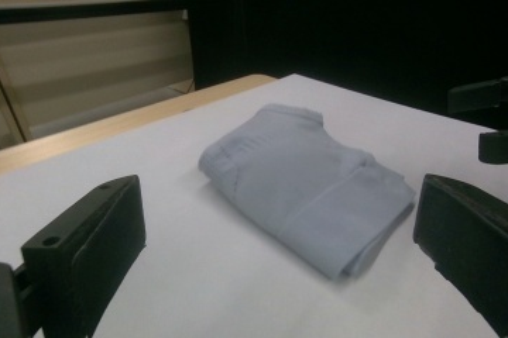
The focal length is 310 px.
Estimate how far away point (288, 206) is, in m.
0.249
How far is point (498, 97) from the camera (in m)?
0.272
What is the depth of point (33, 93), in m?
1.241
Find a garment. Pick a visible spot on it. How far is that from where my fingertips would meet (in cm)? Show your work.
Where the fingertips would meet: pixel (273, 189), depth ≈ 11.4 cm
Garment: pixel (304, 185), depth ≈ 25.8 cm
Ahead = object depth − fingertip depth = 25.8 − 11.4 = 14.4 cm
Right of the fingertips ≈ 3.8 cm
Down from the fingertips ≈ 0.6 cm
Distance = √(ahead² + right² + down²) = √(14.4² + 3.8² + 0.6²) = 14.9 cm
